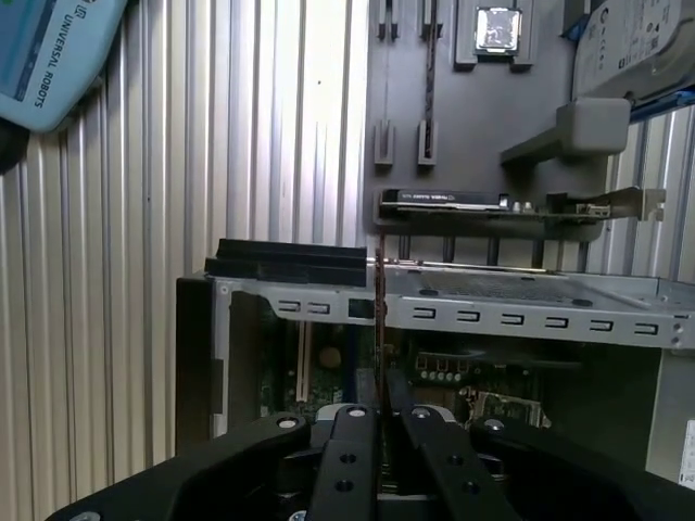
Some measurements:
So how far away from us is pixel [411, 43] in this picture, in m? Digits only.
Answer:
0.358
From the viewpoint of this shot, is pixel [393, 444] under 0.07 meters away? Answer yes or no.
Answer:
No
